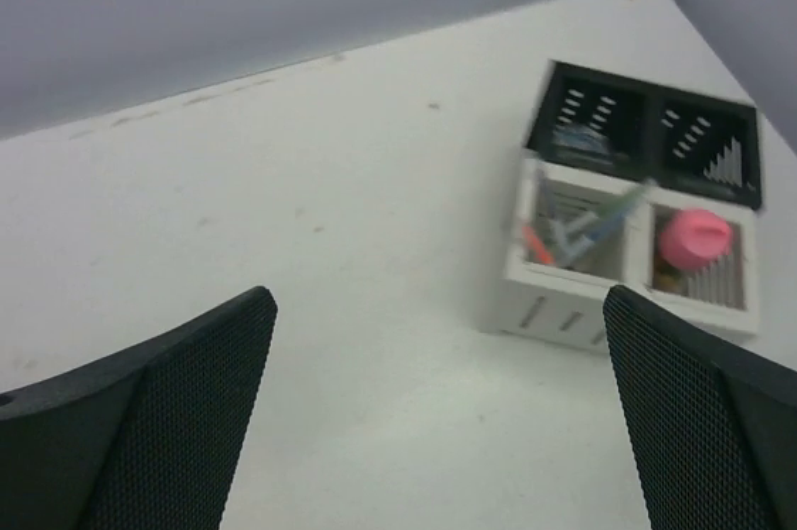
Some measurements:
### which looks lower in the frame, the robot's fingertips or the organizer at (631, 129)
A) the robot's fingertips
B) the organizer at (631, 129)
A)

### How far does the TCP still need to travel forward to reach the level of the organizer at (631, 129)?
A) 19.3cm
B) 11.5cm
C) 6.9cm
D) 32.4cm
D)

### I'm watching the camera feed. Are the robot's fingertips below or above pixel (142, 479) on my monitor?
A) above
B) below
A)

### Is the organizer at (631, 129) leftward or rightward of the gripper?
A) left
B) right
B)

